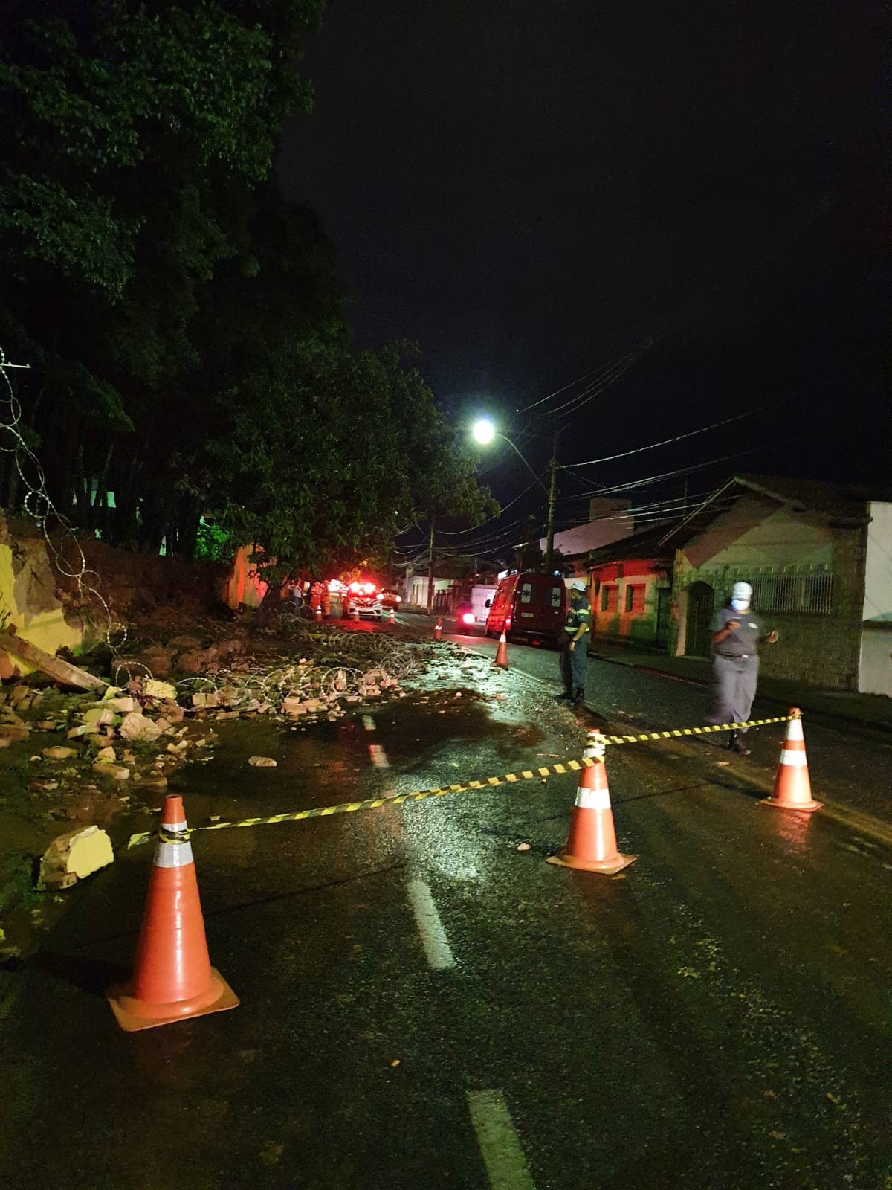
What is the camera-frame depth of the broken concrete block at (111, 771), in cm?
770.3
